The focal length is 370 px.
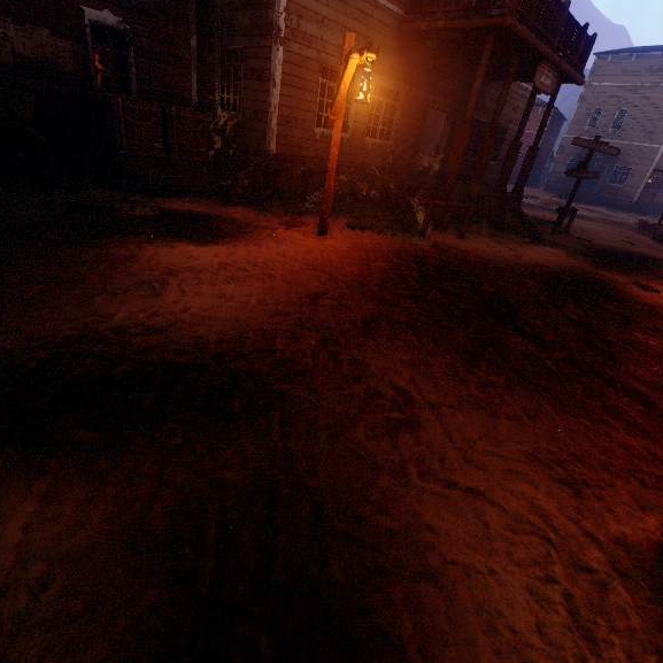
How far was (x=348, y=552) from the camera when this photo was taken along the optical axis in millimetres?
1956

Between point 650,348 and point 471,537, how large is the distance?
4.95 metres

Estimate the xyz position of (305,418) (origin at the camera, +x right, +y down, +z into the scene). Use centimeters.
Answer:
(-20, 68, 282)

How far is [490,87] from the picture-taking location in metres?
14.5

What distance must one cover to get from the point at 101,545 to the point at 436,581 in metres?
1.70

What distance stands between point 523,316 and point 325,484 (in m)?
4.54

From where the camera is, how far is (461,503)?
234 centimetres

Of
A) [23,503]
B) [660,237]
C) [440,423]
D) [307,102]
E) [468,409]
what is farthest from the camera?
[660,237]

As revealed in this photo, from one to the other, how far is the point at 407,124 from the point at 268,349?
11595 mm

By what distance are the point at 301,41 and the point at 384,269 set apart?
6272mm

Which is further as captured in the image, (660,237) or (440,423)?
(660,237)

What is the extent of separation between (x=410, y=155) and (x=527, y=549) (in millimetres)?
13370

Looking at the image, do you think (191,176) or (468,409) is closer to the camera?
(468,409)

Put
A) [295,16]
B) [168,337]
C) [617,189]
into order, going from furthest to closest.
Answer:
[617,189]
[295,16]
[168,337]

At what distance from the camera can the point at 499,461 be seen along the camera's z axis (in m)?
2.73

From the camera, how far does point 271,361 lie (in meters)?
3.44

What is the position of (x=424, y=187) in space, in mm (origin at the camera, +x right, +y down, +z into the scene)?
(2754, -4220, 10914)

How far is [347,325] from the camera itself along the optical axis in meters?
4.32

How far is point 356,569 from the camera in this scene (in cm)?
189

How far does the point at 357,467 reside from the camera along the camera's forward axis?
8.15ft

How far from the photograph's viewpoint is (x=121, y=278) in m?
4.49

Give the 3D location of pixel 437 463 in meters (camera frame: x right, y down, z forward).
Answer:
(0.76, 0.95, 2.59)

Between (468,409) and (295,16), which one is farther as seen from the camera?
(295,16)
